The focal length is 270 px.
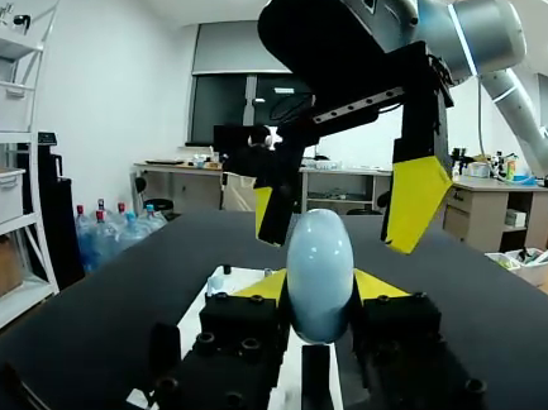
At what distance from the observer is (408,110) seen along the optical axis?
0.113m

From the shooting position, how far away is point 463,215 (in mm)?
1555

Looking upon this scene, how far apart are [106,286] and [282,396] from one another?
27.5 centimetres

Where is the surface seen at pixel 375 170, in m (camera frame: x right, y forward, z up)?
(0.956, 2.383, 0.321)

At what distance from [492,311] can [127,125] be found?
278.5 centimetres

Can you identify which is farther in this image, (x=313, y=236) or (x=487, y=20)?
(x=487, y=20)

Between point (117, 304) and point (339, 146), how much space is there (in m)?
2.649

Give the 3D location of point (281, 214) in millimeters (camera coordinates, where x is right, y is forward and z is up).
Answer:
(5, 177, -6)

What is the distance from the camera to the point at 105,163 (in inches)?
79.35

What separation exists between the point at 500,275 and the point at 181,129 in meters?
3.265

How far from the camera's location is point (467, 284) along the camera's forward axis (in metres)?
0.310

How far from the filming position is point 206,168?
2356 mm

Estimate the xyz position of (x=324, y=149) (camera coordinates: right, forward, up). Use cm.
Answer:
(52.4, 270.1, 57.3)

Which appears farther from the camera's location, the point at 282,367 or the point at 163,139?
the point at 163,139

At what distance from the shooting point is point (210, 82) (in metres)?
2.964

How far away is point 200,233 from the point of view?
55.7 centimetres

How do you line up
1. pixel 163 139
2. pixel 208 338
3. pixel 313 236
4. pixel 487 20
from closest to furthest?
pixel 208 338 → pixel 313 236 → pixel 487 20 → pixel 163 139

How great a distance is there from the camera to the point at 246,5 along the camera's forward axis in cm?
224.4

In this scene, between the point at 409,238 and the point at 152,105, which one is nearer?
the point at 409,238

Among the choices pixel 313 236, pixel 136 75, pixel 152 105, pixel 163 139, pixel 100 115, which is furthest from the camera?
pixel 163 139

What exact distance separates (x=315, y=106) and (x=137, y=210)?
2687 millimetres

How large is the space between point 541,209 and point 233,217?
2.290 metres

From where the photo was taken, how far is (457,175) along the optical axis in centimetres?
185.7
